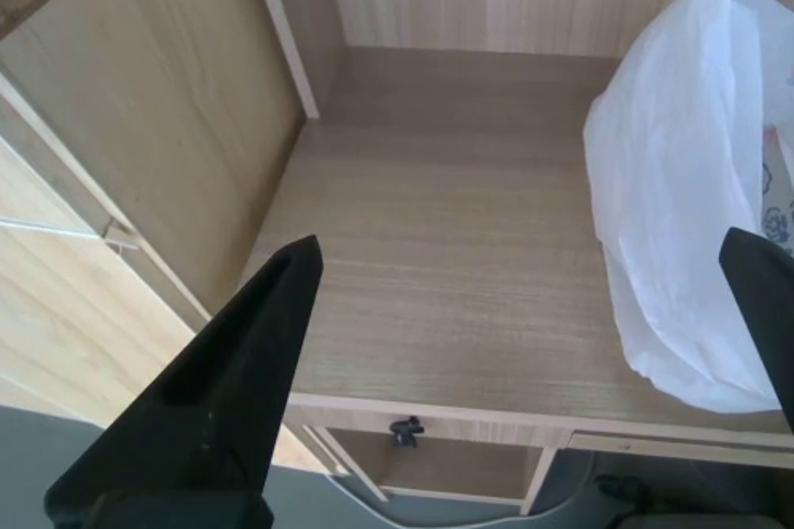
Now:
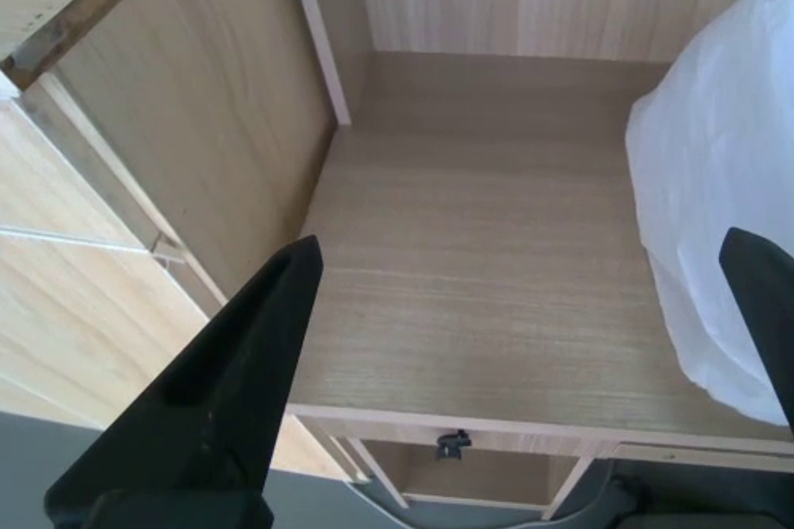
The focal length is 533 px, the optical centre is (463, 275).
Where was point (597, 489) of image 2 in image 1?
[575, 484]
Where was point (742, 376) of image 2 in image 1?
[680, 365]
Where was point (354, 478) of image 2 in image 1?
[334, 471]
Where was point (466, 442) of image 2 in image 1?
[418, 429]
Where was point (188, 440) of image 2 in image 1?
on the gripper
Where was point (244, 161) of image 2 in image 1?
[203, 152]
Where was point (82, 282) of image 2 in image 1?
[42, 268]
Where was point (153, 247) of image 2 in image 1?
[105, 233]
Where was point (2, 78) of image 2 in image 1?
out of view
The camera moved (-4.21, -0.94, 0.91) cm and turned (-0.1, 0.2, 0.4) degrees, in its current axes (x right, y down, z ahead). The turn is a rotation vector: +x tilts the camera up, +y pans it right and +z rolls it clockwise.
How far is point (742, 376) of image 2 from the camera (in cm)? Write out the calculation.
Same point in image 1: (680, 365)
Lens distortion: small
Corrected for the turn = (680, 365) rotated by (0.1, -0.2, -0.4) degrees = (678, 362)
Parallax in x = 678 - 742 = -64 px
Pixels from centre = 678 - 463 = 215 px
Depth = (focal length * move right - pixels from centre * move ahead) / parallax = (533 * (-4.21) - 215 * 0.91) / (-64) = (-2243.93 - 195.65) / (-64) = -2439.58 / (-64) = 38.1 cm
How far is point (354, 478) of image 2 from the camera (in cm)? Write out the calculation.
Same point in image 1: (334, 471)
Lens distortion: small
Corrected for the turn = (334, 471) rotated by (0.1, -0.2, -0.4) degrees = (333, 471)
Parallax in x = 333 - 354 = -21 px
Pixels from centre = 333 - 463 = -130 px
Depth = (focal length * move right - pixels from centre * move ahead) / parallax = (533 * (-4.21) - (-130) * 0.91) / (-21) = (-2243.93 - (-118.3)) / (-21) = -2125.63 / (-21) = 101.2 cm
